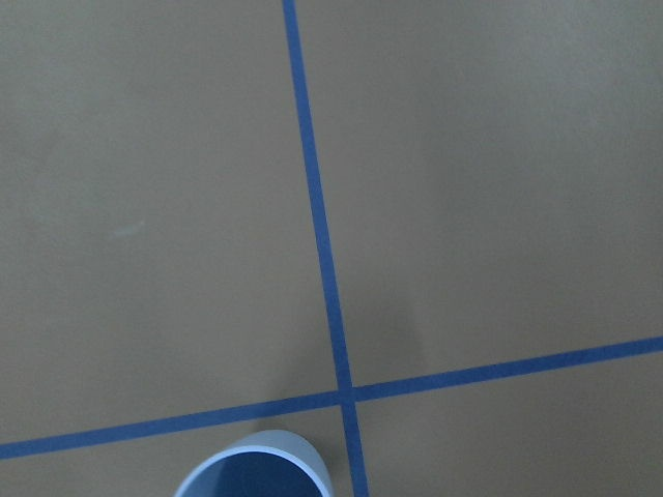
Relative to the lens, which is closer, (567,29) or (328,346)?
(328,346)

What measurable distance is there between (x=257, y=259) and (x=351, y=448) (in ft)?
0.486

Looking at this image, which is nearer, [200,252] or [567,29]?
[200,252]

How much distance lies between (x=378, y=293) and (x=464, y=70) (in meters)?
0.188

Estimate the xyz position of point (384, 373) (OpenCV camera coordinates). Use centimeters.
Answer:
(3.7, 8.6, 33.8)

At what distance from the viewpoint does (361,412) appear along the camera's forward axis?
0.334 meters

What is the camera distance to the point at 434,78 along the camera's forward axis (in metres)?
0.377

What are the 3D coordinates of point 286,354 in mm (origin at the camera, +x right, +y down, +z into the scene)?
(-32, 73, 341)

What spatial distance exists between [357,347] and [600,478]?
18.4 cm

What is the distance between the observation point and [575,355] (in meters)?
0.337

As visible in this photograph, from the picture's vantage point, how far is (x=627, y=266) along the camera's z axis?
347mm

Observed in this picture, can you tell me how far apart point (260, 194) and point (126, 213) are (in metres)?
0.101

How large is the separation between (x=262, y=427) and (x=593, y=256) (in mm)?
265

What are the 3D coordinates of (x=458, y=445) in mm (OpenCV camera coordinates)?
(86, 133, 329)

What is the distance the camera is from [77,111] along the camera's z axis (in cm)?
37.9

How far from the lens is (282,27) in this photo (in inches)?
15.26

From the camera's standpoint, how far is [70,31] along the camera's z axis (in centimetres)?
39.1

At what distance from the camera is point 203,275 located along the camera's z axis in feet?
1.157

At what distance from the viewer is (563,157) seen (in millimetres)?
363

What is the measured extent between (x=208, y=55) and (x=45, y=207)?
0.173 metres
